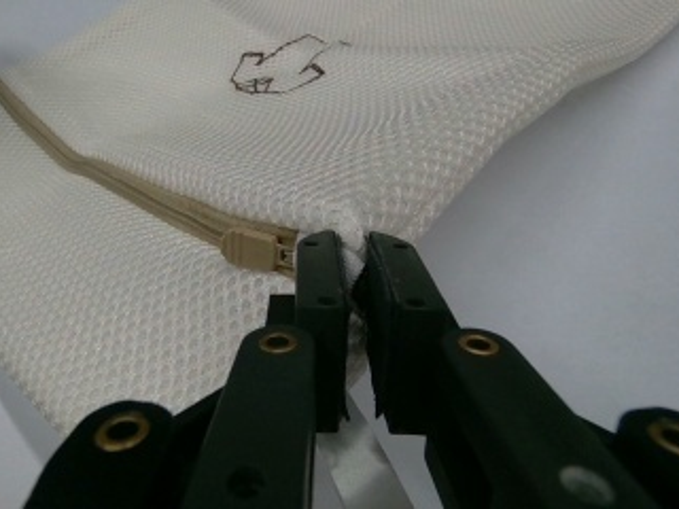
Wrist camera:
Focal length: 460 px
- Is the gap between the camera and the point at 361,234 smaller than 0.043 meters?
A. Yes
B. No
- B. No
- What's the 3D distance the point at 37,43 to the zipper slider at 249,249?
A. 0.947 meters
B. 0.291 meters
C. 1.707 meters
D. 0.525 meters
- B. 0.291 meters
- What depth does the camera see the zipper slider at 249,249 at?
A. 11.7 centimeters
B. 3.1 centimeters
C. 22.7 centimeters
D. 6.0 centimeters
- A. 11.7 centimeters
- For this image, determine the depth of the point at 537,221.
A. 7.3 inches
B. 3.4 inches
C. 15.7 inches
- A. 7.3 inches
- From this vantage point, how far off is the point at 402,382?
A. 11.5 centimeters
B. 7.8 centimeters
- B. 7.8 centimeters
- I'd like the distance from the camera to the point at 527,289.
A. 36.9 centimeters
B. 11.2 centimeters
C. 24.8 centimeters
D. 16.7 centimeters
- D. 16.7 centimeters
